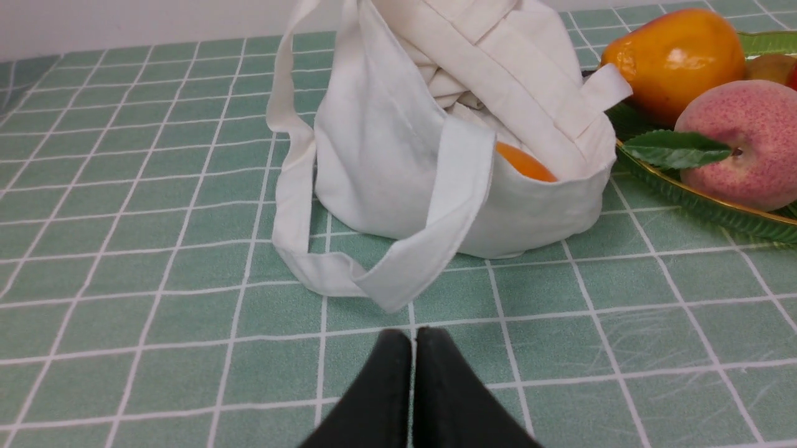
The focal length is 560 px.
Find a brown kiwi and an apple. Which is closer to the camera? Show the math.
Brown kiwi: pixel (770, 67), depth ≈ 38.4 cm
Apple: pixel (743, 112), depth ≈ 29.7 cm
Compare the depths: 29.7 < 38.4
Closer to the camera: apple
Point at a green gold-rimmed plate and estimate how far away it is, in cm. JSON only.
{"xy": [770, 226], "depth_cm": 29.2}
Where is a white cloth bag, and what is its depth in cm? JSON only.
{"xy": [419, 185], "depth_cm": 28.8}
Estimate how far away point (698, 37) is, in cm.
36.4
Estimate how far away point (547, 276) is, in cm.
31.4
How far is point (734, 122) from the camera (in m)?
0.299
